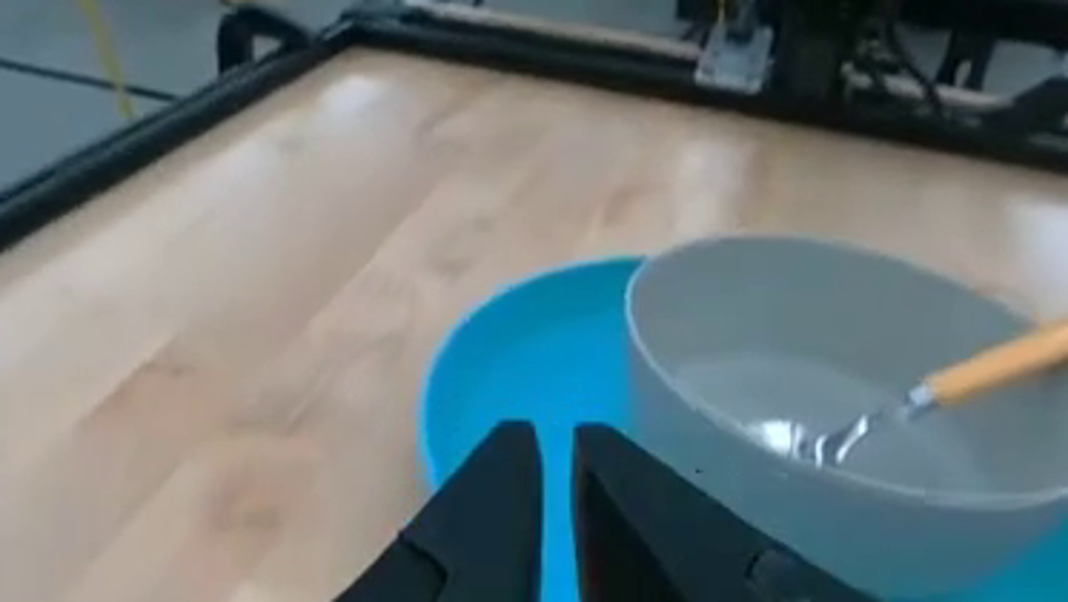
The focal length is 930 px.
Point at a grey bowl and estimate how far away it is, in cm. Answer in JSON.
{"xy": [788, 328], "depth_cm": 37.4}
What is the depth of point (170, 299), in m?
0.420
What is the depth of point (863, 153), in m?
0.645
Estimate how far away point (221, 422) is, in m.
0.351
